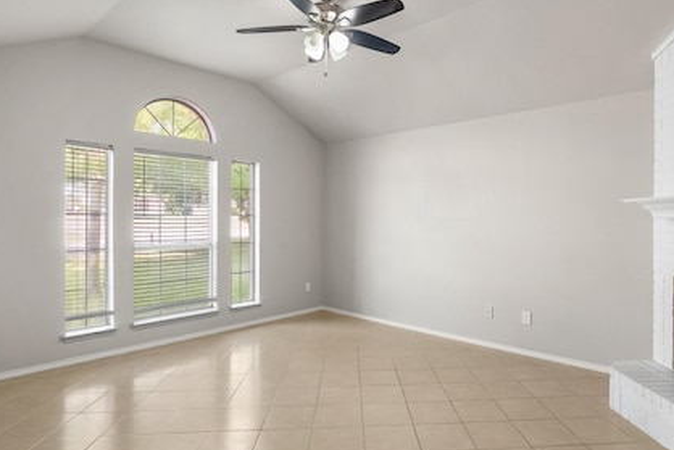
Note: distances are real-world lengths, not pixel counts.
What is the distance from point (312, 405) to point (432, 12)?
10.7 ft

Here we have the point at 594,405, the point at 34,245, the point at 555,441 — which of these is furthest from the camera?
the point at 34,245

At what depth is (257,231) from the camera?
5985 mm

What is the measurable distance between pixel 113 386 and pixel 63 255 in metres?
1.38

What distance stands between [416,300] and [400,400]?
2281mm

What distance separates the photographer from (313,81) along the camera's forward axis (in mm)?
5280

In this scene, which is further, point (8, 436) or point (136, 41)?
point (136, 41)

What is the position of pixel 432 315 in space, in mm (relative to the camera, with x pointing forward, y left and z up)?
(5320, -1225, -1128)

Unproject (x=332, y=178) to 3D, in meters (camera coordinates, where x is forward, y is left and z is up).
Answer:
(6.64, 0.02, 0.71)

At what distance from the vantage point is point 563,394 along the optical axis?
3.31 meters

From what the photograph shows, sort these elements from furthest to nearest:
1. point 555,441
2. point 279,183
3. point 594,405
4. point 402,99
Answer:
1. point 279,183
2. point 402,99
3. point 594,405
4. point 555,441

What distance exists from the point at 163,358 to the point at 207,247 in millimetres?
1456

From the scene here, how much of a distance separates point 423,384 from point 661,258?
2.11m

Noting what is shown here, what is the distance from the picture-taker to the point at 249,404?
133 inches

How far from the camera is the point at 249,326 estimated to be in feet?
18.9

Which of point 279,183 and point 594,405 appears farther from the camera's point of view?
point 279,183

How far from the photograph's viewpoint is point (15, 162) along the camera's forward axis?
13.4 ft

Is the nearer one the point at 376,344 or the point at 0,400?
the point at 0,400

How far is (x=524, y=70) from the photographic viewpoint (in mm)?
3825

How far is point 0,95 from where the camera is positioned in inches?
159

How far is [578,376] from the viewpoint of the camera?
3.68 m

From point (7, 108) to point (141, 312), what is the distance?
226 cm

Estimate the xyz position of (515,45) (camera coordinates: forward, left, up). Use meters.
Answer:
(3.62, -1.56, 1.55)
